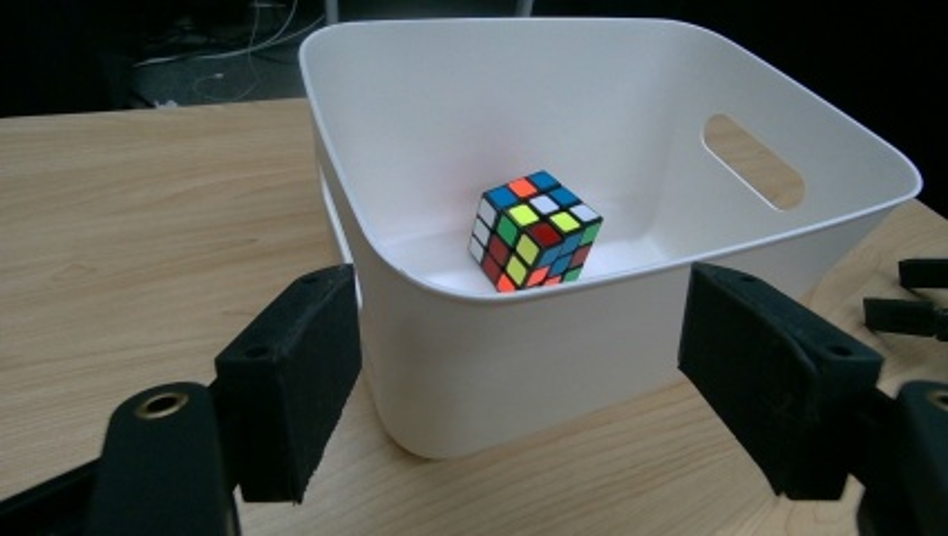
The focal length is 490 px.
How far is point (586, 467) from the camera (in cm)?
25.9
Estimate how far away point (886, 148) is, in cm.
23.4
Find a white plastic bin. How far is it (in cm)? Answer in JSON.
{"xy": [459, 103], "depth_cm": 29.5}
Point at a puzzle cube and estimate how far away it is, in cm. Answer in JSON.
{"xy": [537, 226], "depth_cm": 28.7}
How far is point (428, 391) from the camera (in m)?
0.182
